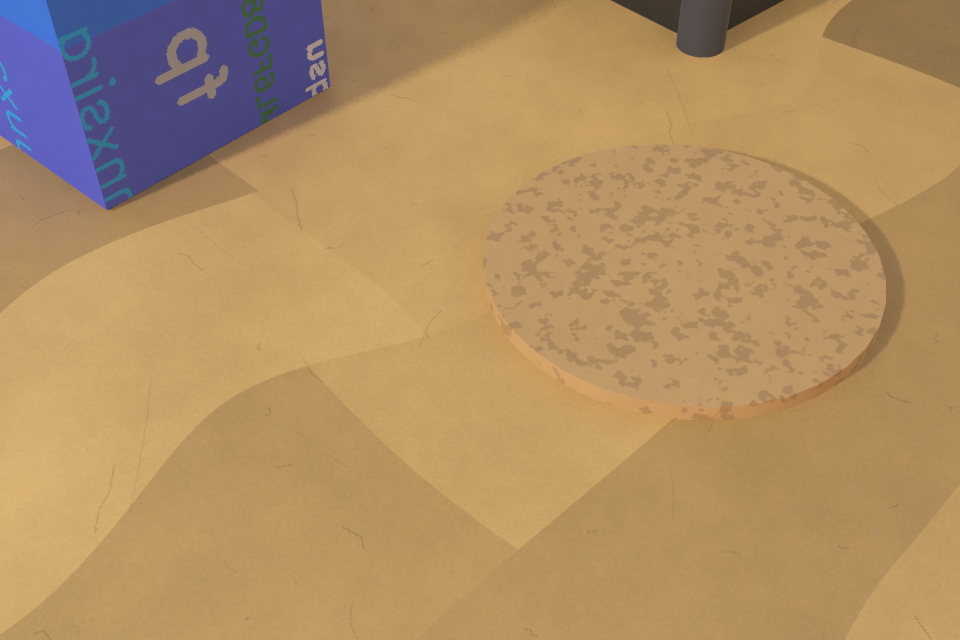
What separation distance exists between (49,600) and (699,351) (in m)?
0.134

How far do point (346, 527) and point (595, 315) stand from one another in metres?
0.072

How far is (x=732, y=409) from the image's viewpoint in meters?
0.228

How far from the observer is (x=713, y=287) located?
9.96 inches

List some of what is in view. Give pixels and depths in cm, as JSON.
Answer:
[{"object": "coaster", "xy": [684, 282], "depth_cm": 25.4}]

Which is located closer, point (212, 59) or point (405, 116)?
point (212, 59)

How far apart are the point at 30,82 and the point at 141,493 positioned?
0.362 feet

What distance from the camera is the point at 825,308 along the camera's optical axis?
0.248 m

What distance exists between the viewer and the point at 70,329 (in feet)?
0.820

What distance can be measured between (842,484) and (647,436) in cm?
3.8

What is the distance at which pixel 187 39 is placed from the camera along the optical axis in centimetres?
27.3

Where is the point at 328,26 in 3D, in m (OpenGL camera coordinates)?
(-0.045, 0.088, -0.344)

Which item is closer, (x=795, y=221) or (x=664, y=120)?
(x=795, y=221)

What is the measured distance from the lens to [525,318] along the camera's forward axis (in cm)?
24.6

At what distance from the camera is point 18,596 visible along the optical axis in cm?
20.1

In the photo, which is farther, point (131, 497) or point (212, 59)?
point (212, 59)

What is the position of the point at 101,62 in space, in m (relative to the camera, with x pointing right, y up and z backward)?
(-0.085, 0.058, -0.258)

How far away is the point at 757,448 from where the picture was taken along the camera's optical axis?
225 millimetres
